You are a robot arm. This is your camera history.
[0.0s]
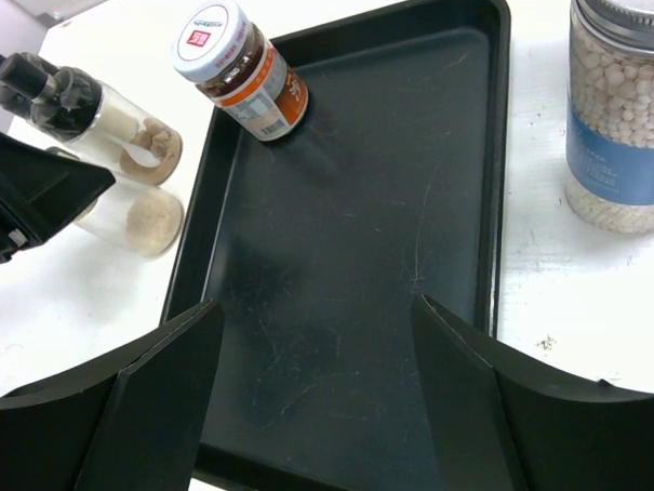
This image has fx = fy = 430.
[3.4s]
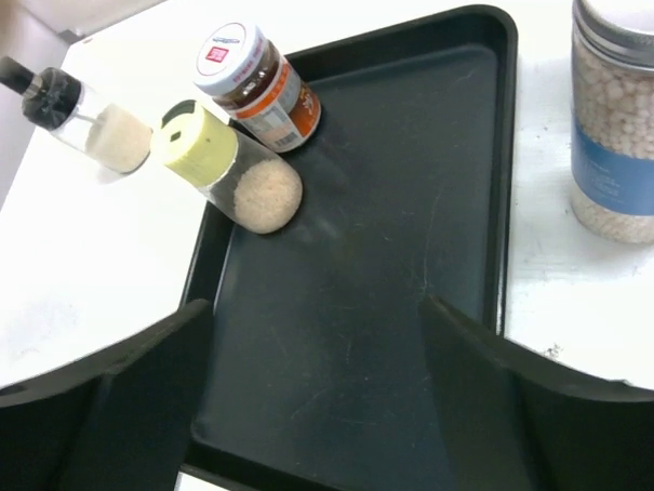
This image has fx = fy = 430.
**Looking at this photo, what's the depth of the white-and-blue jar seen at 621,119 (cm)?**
14.1 centimetres

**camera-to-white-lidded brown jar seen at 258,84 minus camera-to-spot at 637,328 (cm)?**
9.4 centimetres

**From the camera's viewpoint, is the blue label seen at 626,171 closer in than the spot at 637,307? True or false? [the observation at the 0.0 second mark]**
true

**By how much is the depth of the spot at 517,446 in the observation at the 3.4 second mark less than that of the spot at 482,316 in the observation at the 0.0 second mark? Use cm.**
15.5 centimetres

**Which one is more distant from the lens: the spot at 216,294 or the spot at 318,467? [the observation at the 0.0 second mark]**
the spot at 216,294

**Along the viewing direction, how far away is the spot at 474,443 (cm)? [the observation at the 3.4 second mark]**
9.3 centimetres

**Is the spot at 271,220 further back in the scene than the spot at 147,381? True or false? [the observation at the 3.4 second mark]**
true

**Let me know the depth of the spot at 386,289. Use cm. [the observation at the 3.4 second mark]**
28.1 centimetres

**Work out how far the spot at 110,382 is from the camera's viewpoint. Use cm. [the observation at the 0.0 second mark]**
7.7 centimetres

